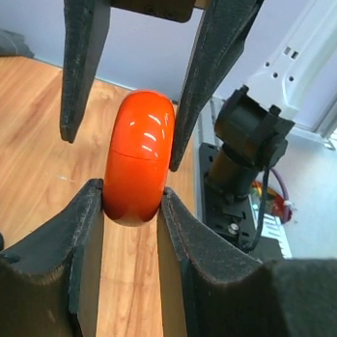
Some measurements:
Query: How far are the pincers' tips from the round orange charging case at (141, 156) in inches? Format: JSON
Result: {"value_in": 1.5}
